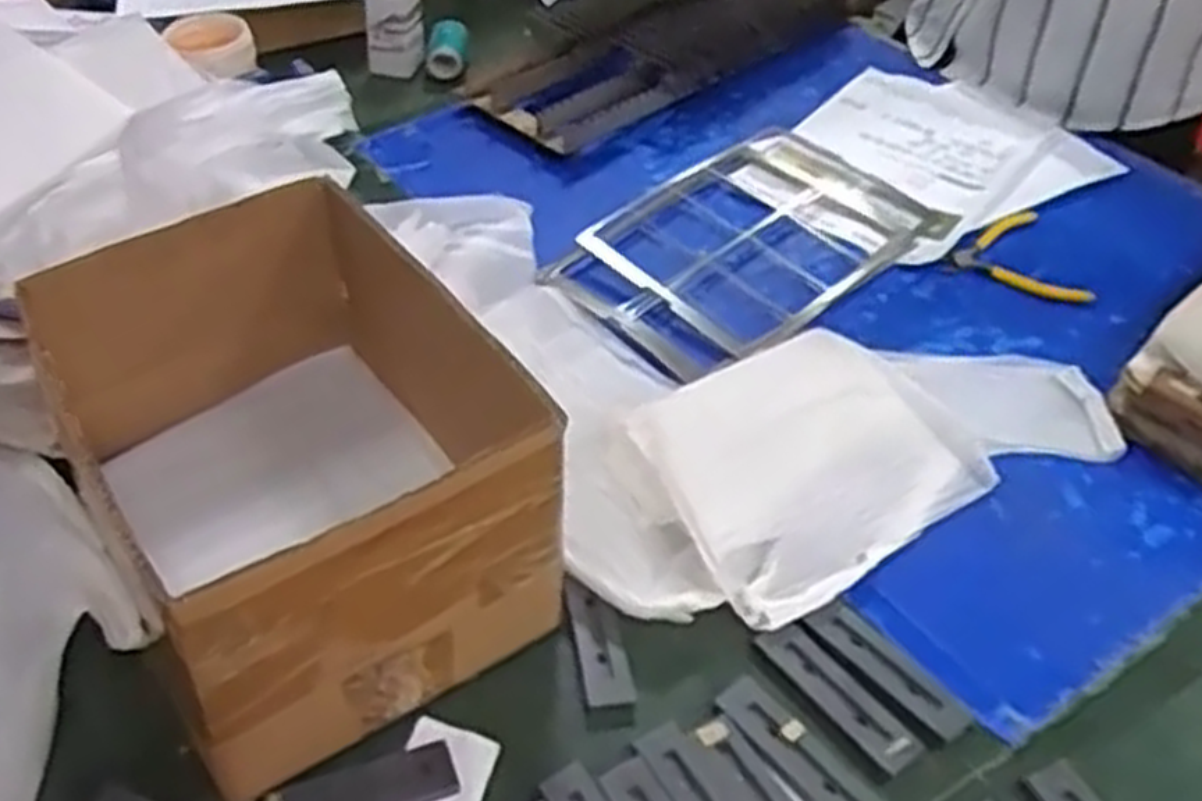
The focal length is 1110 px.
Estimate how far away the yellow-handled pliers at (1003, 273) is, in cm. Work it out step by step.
Opposite edges: (957, 248), (1095, 300)
Actual span across the line of sight ≈ 13.1 cm
Apparent span = √((1095 − 957)² + (300 − 248)²) = 147 px
Depth = focal length × actual span ÷ apparent span = 1110 × 13.1 ÷ 147 = 98.9 cm
